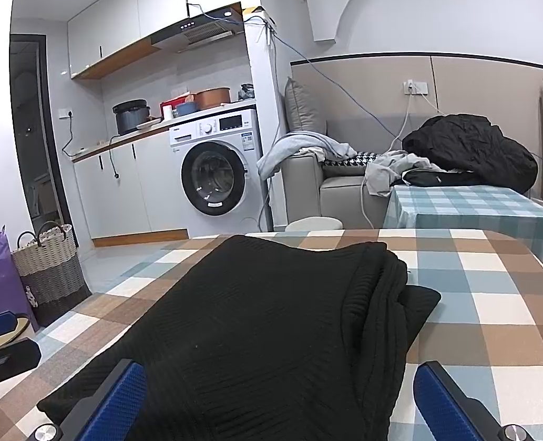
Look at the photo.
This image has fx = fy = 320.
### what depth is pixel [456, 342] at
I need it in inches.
10.0 inches

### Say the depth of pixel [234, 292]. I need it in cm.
35.7 centimeters

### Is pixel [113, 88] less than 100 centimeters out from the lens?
No

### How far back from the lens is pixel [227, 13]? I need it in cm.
181.9 centimeters

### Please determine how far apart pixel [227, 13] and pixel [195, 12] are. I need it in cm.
24.1 centimeters

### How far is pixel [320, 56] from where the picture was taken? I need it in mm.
2240 millimeters

